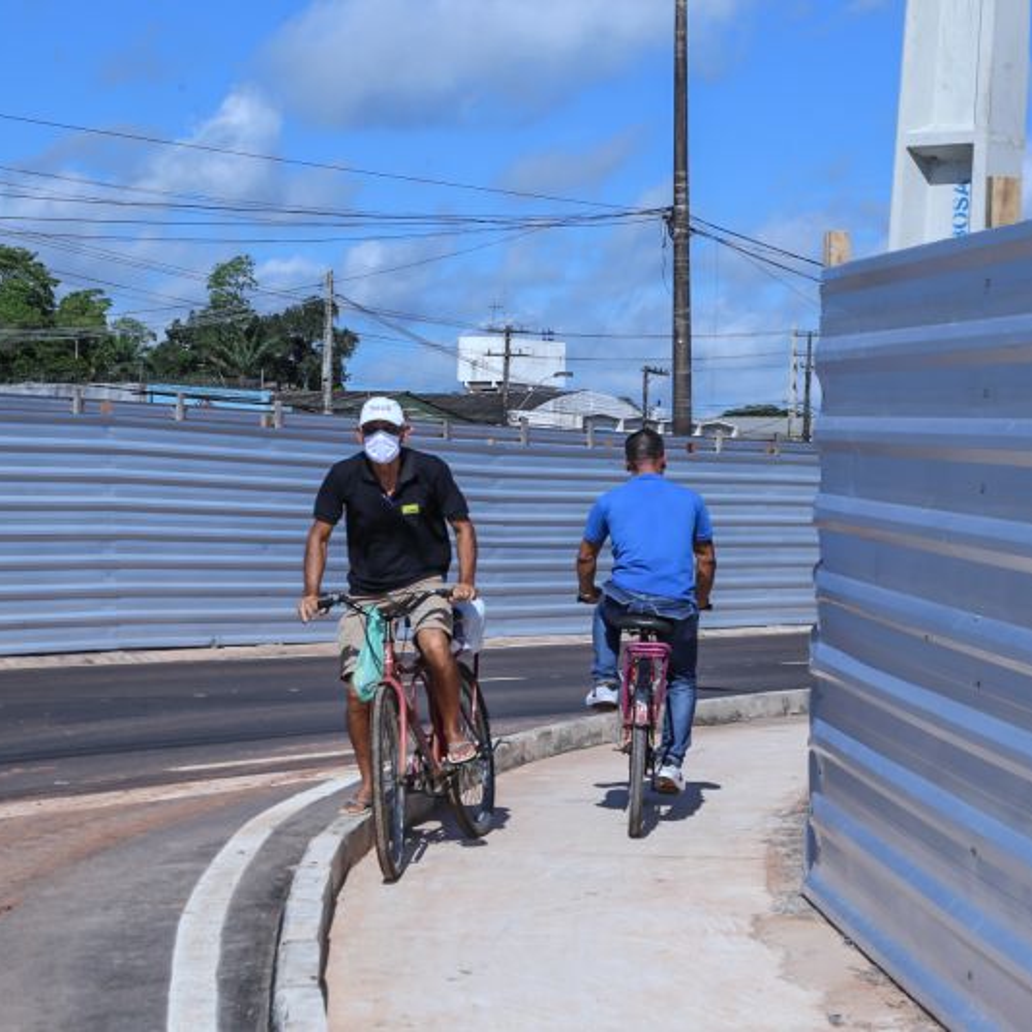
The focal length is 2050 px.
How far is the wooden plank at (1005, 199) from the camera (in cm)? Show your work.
Edges: (1003, 175), (1003, 226)
Physical span ≈ 15.3 cm
Span in pixels = 226 − 175 = 51 px
Depth = focal length × physical span / span in pixels = 2050 × 15.3 / 51 = 615.0 cm
